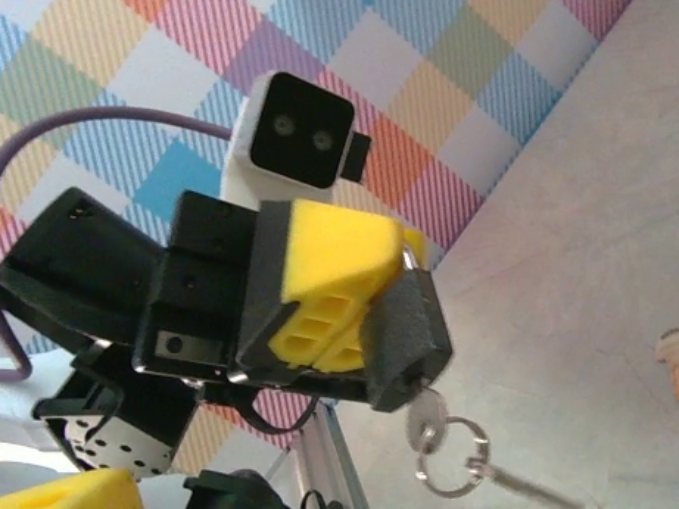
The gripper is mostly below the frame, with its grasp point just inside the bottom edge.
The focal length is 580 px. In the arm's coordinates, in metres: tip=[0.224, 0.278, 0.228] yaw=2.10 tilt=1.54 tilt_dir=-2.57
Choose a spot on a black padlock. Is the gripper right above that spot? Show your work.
Black padlock: pixel (405, 339)
Going straight down, the gripper lands: below the image
Gap right in the image ≈ -0.011 m
Gap up in the image ≈ 0.062 m
Image right, in the arm's axes = (cos(yaw), sin(yaw)) = (cos(2.10), sin(2.10)) = (-0.505, 0.863)
Image up, in the arm's axes = (-sin(yaw), cos(yaw)) = (-0.863, -0.505)
Move = gap right × image right + gap up × image up = -0.011 × (-0.505, 0.863) + 0.062 × (-0.863, -0.505) = (-0.048, -0.041) m
New position = tip + move = (0.224, 0.278) + (-0.048, -0.041) = (0.176, 0.237) m
Length of the move = √((-0.048)² + (-0.041)²) = 0.063 m
Lined up (within 0.02 m)? 0.063 ≥ 0.02, so no
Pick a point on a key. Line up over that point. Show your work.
Key: pixel (673, 343)
Going straight down, the gripper lands: below the image
Gap right in the image ≈ 0.009 m
Gap up in the image ≈ 0.226 m
Image right, in the arm's axes = (cos(yaw), sin(yaw)) = (cos(2.10), sin(2.10)) = (-0.505, 0.863)
Image up, in the arm's axes = (-sin(yaw), cos(yaw)) = (-0.863, -0.505)
Move = gap right × image right + gap up × image up = 0.009 × (-0.505, 0.863) + 0.226 × (-0.863, -0.505) = (-0.200, -0.106) m
New position = tip + move = (0.224, 0.278) + (-0.200, -0.106) = (0.024, 0.172) m
Length of the move = √((-0.200)² + (-0.106)²) = 0.226 m
Lined up before moving (within 0.02 m)? 0.226 ≥ 0.02, so no
